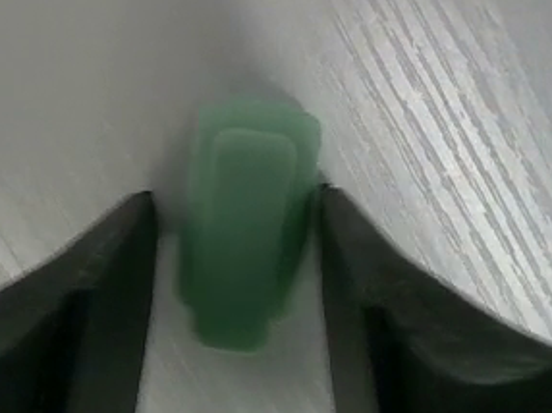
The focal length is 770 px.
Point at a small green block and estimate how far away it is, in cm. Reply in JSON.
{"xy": [253, 149], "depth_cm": 12.7}
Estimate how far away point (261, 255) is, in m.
0.131
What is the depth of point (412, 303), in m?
0.089
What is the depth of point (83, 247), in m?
0.111
